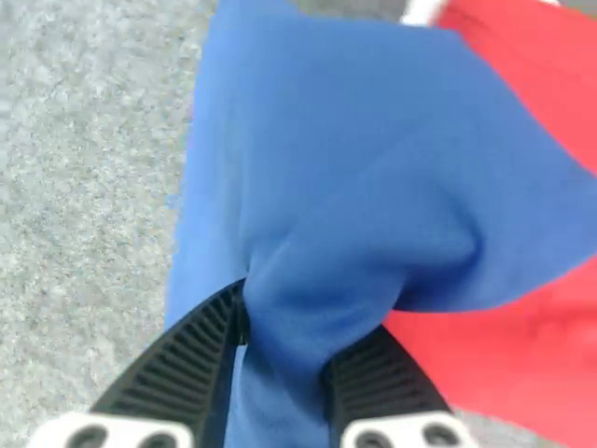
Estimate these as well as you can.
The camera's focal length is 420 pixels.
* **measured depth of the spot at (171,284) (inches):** 8.4
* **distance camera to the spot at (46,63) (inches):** 7.9
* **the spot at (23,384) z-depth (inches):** 9.1
